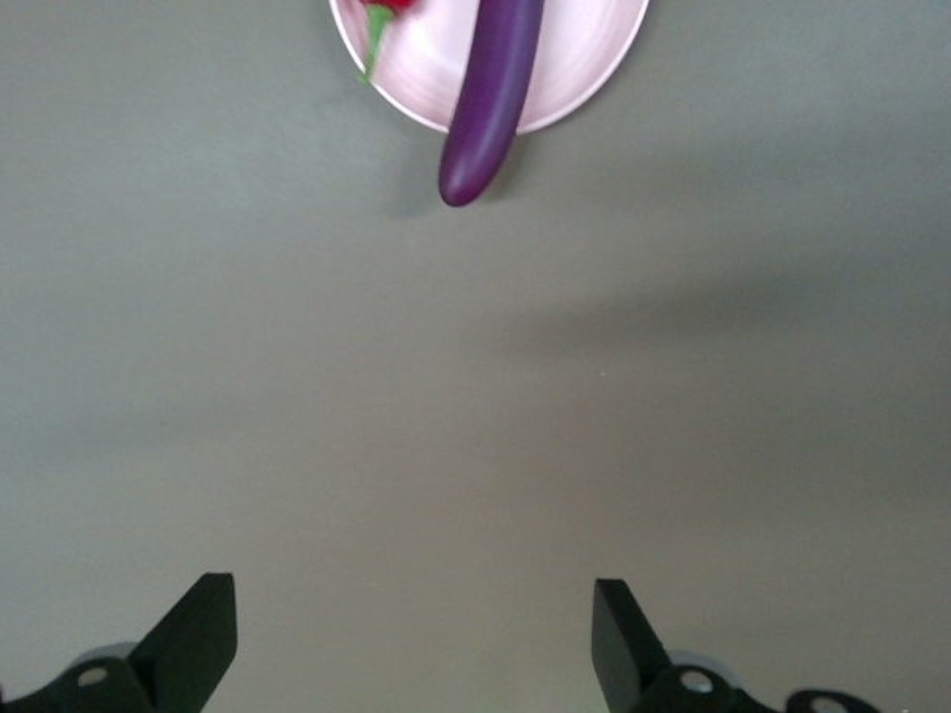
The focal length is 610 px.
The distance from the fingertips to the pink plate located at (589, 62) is 360 mm.
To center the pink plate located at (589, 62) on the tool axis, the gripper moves 96 mm to the right and 247 mm up.
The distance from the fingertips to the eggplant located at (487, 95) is 299 mm.
